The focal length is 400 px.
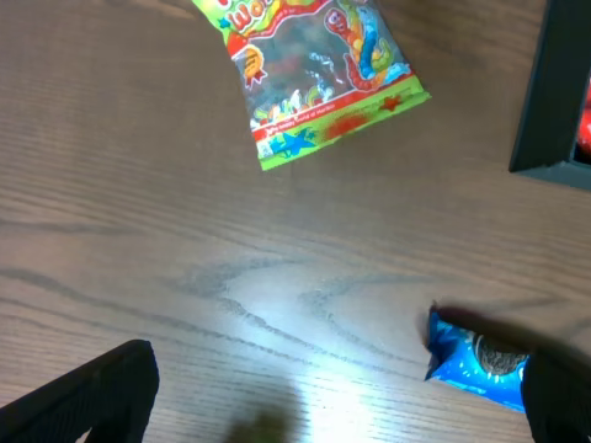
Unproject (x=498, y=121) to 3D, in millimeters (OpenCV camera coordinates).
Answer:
(168, -83, 315)

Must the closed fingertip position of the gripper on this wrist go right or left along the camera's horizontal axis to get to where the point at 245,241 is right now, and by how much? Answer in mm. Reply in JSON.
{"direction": "left", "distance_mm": 49}

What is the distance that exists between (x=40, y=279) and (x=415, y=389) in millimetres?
330

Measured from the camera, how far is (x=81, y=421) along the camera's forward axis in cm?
7.7

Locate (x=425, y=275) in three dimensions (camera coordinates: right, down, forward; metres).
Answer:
(0.109, 0.045, 0.326)

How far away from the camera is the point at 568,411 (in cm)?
7.1

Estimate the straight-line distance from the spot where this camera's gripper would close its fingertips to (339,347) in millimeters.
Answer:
252

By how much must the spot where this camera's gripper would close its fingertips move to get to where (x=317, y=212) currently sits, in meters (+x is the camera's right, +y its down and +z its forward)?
(0.010, -0.041, 0.238)

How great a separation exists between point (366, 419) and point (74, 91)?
0.367 meters

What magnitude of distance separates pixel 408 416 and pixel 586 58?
0.987 ft

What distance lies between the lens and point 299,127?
308 millimetres

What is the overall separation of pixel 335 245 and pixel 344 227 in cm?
1.7

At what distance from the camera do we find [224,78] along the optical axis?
0.335m

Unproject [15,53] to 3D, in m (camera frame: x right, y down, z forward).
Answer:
(-0.228, -0.138, 0.350)

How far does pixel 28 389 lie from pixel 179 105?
272 mm

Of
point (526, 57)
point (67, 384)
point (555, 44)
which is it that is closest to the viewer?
point (67, 384)

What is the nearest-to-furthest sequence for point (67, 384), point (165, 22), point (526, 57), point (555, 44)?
1. point (67, 384)
2. point (555, 44)
3. point (526, 57)
4. point (165, 22)

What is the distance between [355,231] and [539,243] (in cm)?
15.6

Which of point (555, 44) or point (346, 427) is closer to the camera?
point (555, 44)

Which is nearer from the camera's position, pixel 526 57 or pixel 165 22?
pixel 526 57

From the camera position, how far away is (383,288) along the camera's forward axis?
330 mm

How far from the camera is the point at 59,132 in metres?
0.349

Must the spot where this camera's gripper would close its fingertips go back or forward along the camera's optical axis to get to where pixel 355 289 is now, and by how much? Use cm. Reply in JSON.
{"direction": "forward", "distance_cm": 23.7}

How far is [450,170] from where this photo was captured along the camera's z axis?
32.1cm

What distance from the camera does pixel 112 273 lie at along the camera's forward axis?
0.350 metres

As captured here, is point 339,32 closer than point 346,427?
Yes

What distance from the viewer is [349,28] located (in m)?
0.291
